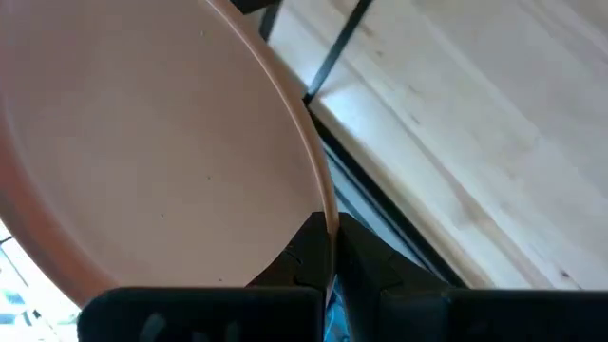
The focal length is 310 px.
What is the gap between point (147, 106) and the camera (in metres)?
0.127

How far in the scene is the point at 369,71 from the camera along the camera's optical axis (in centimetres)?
31.8

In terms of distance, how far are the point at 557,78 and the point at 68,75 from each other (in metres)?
0.291

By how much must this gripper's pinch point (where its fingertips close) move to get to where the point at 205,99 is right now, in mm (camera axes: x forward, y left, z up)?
(3, 47, 46)

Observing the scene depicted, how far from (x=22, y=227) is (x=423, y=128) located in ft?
1.033

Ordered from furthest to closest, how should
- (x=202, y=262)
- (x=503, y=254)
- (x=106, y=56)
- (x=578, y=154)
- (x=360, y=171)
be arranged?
(x=360, y=171) → (x=503, y=254) → (x=578, y=154) → (x=202, y=262) → (x=106, y=56)

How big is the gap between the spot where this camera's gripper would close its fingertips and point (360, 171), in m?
0.296

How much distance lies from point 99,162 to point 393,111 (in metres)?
0.266

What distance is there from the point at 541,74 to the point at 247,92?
225mm

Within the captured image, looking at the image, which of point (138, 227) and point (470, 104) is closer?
point (138, 227)

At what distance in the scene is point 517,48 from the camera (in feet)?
0.721

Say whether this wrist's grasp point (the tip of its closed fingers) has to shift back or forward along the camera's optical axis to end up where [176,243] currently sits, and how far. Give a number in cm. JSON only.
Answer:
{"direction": "forward", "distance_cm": 4.1}

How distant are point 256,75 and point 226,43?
14 mm

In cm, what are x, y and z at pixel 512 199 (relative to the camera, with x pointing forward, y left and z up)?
(28.1, -19.1, -2.3)

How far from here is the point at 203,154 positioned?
0.125m

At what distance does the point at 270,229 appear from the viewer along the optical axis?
4.85 inches

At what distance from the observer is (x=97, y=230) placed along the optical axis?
16.7cm

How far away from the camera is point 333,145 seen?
0.403 m

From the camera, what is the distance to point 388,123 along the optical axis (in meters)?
0.335

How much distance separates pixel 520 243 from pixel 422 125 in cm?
15.0

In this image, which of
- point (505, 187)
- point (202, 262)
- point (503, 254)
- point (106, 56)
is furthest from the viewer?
point (503, 254)

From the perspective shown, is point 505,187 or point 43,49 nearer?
point 43,49

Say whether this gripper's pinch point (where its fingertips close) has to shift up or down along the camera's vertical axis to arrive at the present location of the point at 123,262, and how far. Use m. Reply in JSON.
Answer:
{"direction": "down", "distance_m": 0.030}

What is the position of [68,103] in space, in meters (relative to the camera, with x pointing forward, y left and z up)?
(0.139, 0.108, 0.032)

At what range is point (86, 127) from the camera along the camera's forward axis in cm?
14.4

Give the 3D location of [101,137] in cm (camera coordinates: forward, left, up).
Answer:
(14.4, 9.7, 1.7)

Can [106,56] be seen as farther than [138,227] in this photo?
No
